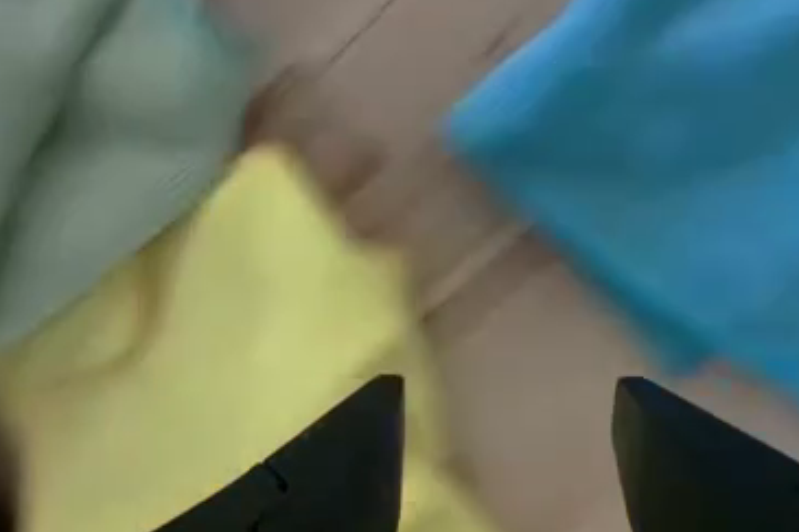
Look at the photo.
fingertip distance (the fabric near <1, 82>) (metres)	0.173
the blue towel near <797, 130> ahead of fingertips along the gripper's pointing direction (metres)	0.117
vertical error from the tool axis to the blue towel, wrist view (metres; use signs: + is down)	-0.028
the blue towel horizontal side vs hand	right
